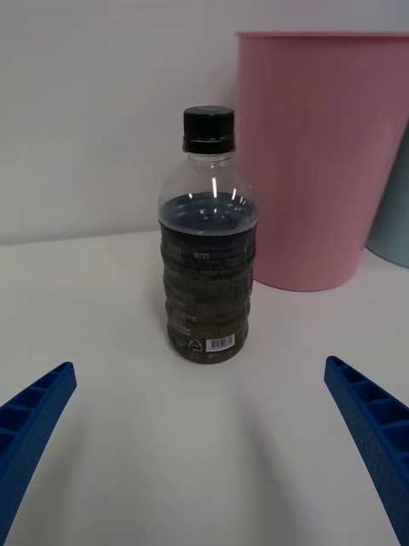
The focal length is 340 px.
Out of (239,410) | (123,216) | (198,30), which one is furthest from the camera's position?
(123,216)

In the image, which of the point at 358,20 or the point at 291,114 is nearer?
the point at 291,114

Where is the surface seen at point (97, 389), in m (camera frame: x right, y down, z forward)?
(-0.077, 0.084, 0.244)

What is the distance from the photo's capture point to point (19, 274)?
37.3cm

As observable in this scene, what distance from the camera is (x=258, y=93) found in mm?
262

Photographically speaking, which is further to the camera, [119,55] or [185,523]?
[119,55]

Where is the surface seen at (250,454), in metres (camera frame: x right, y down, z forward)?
(0.029, 0.109, 0.203)

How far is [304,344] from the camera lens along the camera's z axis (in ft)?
0.926

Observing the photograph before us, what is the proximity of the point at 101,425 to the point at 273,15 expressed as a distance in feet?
1.340

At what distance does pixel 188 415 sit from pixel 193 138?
0.579 ft

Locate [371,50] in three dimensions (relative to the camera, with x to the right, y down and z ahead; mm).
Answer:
(110, -147, 217)

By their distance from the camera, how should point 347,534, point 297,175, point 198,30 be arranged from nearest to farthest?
point 347,534, point 297,175, point 198,30

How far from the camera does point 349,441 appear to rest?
8.20 inches

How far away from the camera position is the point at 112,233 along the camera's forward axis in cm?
44.5

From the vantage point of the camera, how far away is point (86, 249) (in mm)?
417

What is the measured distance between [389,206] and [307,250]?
0.426 ft

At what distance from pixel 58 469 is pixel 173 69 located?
37.2cm

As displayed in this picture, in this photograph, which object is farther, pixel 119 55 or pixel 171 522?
pixel 119 55

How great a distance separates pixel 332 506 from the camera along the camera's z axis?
178 mm

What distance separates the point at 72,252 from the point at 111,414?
0.795 feet

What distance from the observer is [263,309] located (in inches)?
12.77

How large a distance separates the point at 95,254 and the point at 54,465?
0.255 metres

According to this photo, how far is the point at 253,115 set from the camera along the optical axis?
27.5 cm
